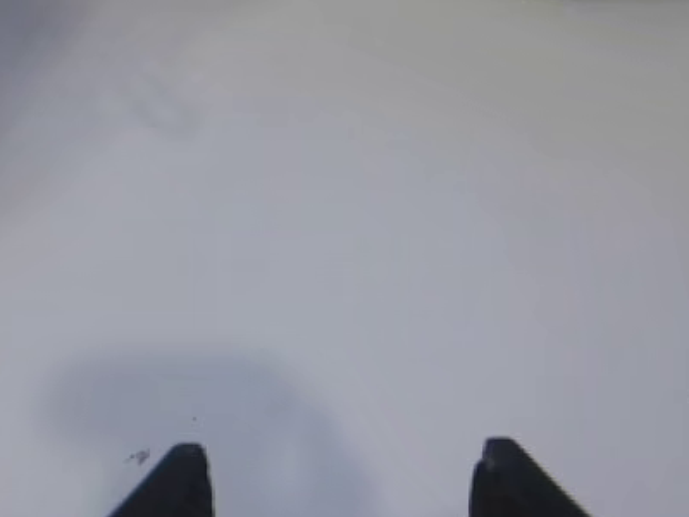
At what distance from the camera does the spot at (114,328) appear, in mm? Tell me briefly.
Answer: I'd estimate 338 mm.
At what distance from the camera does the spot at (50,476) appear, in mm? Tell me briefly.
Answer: I'd estimate 307 mm.
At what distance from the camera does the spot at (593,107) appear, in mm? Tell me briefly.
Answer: I'd estimate 419 mm.
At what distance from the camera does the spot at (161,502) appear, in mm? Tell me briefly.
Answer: I'd estimate 97 mm.
